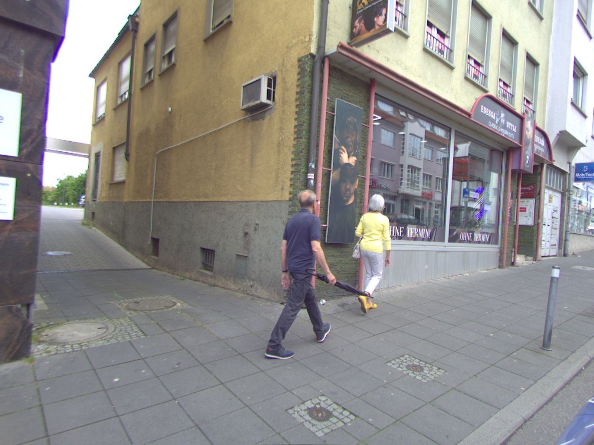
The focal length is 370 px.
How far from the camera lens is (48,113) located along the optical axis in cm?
350

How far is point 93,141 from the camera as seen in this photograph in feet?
55.1

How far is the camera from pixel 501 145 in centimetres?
960

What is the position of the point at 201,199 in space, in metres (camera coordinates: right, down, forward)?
(-2.01, -0.46, 7.81)

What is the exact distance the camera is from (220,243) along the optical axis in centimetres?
709

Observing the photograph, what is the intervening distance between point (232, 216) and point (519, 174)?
846 centimetres

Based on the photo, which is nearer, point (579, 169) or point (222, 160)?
point (222, 160)

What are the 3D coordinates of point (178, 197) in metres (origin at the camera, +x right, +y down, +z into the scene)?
(-2.81, -0.58, 8.80)

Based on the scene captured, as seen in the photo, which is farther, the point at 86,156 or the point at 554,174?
the point at 86,156

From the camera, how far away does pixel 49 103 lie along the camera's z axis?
11.0ft

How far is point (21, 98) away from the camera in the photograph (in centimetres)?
328

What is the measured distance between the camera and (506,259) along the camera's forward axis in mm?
9738

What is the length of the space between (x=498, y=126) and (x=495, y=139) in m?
0.90

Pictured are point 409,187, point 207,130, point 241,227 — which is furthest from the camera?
point 409,187

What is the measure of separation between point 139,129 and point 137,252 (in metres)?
3.68

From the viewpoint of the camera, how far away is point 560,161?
12556mm

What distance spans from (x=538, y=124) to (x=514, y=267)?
4487mm

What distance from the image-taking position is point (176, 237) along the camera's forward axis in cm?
879

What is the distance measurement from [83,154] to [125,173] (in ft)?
22.1

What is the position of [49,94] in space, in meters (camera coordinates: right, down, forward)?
(-2.29, -1.15, 3.45)

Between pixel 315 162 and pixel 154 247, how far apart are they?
21.6ft

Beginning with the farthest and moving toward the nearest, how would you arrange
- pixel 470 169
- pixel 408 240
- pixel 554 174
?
pixel 554 174 → pixel 470 169 → pixel 408 240
